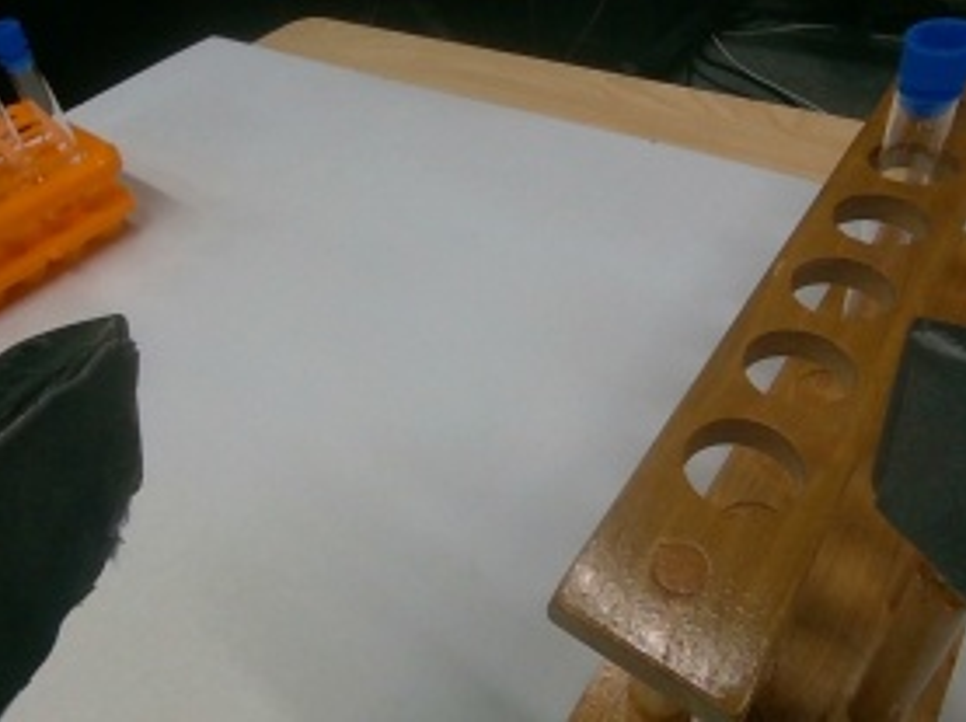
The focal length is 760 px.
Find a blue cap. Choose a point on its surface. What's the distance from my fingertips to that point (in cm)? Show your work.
Where the fingertips would meet: pixel (487, 346), depth ≈ 11.2 cm
Blue cap: pixel (943, 40), depth ≈ 18.2 cm
Forward = object depth - fingertip depth = 18.2 - 11.2 = 7.0 cm
Right of the fingertips ≈ 11.6 cm
Down from the fingertips ≈ -7.0 cm
Total distance = √(forward² + right² + down²) = √(7.0² + 11.6² + (-7.0)²) = 15.2 cm
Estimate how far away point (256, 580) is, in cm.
24.2
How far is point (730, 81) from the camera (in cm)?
169.7
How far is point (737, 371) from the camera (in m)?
0.164
